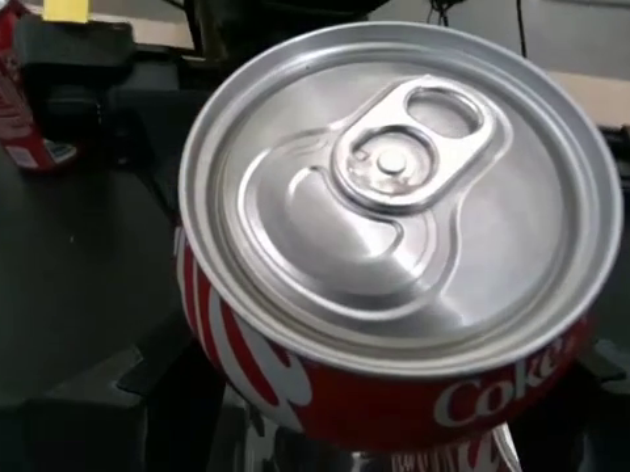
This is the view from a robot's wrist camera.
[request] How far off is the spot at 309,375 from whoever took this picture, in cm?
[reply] 6.0
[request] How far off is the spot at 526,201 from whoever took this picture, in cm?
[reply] 6.7
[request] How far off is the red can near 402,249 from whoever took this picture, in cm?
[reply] 6.3
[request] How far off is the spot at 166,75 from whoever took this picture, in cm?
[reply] 13.8
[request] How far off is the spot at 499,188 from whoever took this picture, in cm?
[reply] 6.7
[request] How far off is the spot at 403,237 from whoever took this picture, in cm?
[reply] 6.3
